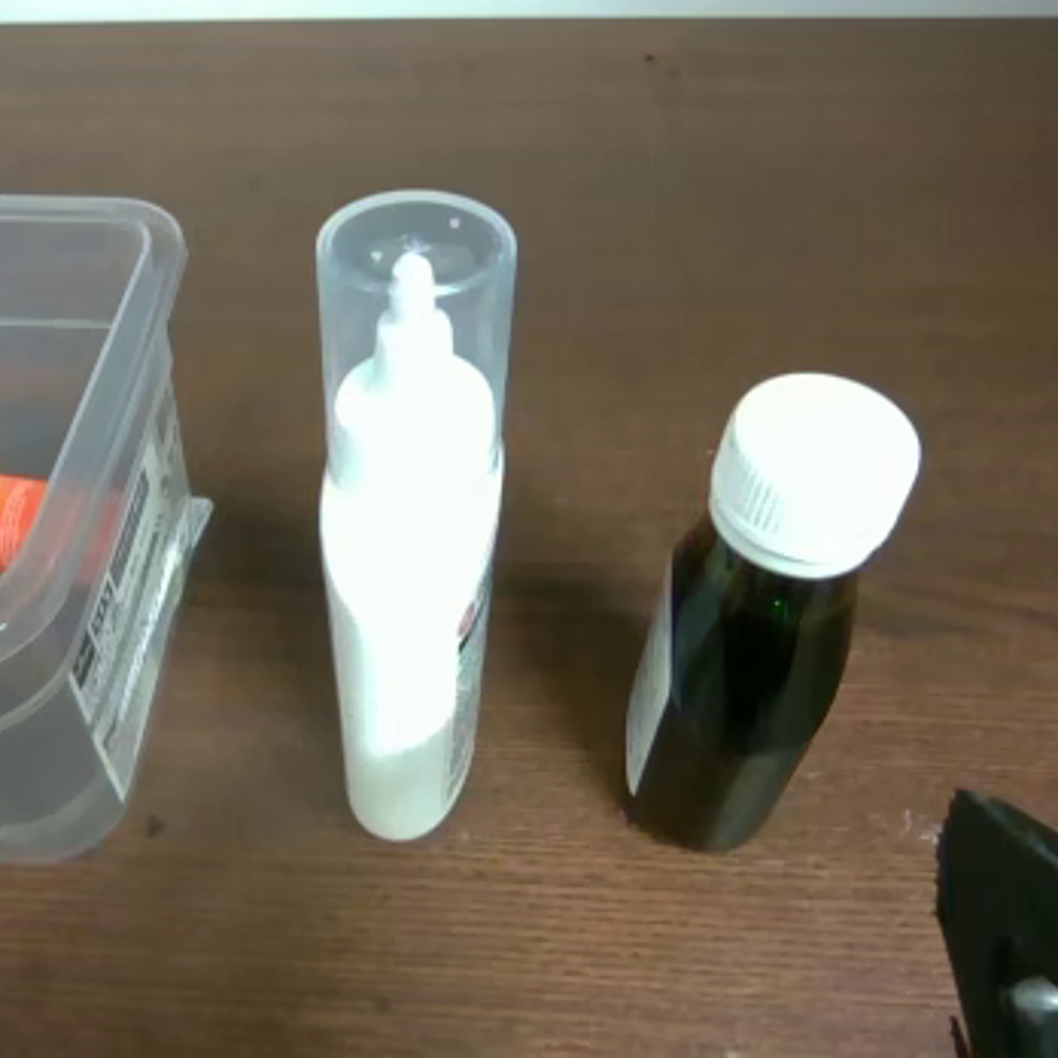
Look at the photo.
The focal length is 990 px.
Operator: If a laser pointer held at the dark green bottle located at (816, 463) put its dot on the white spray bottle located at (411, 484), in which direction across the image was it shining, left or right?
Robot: left
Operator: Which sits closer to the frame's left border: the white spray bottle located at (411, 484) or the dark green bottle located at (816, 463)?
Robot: the white spray bottle
